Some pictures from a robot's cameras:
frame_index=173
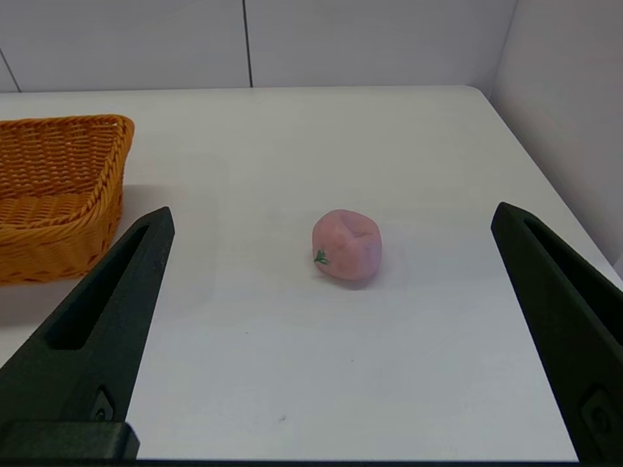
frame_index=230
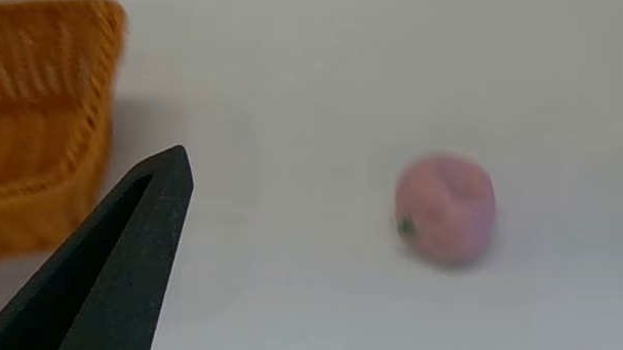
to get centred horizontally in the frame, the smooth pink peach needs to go left.
